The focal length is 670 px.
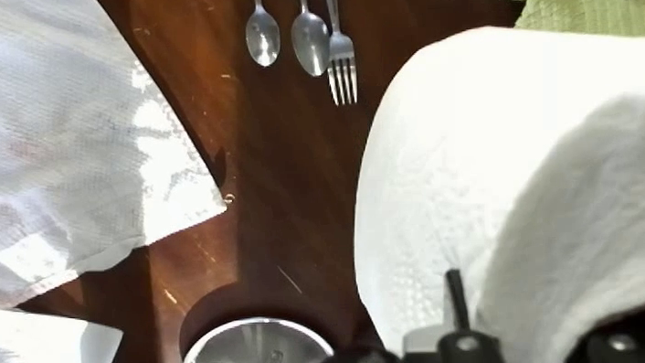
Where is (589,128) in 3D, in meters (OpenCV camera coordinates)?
(0.050, -0.010, 0.123)

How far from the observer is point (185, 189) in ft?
2.25

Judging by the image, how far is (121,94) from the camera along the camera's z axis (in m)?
0.64

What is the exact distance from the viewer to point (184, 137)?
66.2cm

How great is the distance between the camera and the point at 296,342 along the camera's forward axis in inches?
30.54

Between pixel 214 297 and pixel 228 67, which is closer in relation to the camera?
pixel 228 67

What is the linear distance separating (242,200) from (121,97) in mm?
149

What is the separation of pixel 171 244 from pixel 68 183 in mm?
114

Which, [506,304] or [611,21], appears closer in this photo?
[506,304]

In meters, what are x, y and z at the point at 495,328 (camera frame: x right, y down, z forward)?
(0.036, 0.031, 0.136)

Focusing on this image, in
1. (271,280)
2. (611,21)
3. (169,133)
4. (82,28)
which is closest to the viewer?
(611,21)

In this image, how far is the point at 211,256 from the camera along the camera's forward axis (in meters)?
0.72

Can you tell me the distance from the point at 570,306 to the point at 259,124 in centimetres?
54.2

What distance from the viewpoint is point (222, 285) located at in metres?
0.74

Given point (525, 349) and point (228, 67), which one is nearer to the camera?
point (525, 349)

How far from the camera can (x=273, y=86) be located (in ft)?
2.12

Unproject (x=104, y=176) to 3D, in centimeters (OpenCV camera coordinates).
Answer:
(-20.9, -0.3, 67.5)

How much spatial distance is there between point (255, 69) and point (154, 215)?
18.3 centimetres

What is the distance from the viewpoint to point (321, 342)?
0.77 meters

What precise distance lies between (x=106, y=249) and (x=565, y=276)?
0.64 meters

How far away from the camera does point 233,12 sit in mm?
619

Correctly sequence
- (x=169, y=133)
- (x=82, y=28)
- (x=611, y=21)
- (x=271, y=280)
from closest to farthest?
(x=611, y=21) < (x=82, y=28) < (x=169, y=133) < (x=271, y=280)

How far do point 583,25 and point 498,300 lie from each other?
0.51m
